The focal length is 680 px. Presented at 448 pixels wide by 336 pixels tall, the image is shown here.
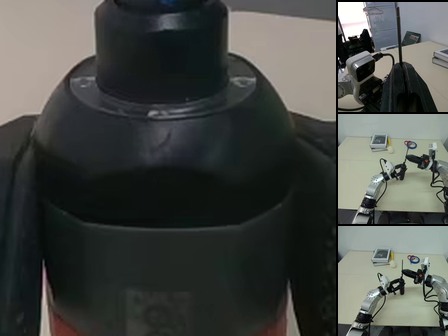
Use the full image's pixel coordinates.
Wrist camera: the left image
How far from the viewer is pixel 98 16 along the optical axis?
79mm

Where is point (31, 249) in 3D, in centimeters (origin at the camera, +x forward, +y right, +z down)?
(7.8, -1.6, 0.9)

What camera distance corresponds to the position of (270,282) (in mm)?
85

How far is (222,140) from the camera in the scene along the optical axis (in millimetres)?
75

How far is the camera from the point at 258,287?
0.276ft

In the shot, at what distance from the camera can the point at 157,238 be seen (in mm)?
77

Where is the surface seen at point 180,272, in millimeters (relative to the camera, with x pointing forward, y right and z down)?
(79, 1, 12)

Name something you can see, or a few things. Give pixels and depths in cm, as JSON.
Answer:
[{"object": "electric screwdriver", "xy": [168, 227], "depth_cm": 7.6}]

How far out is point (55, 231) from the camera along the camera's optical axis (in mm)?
82

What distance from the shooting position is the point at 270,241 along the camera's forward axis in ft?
0.269

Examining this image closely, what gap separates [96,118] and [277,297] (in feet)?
0.106

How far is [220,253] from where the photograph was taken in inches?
3.09
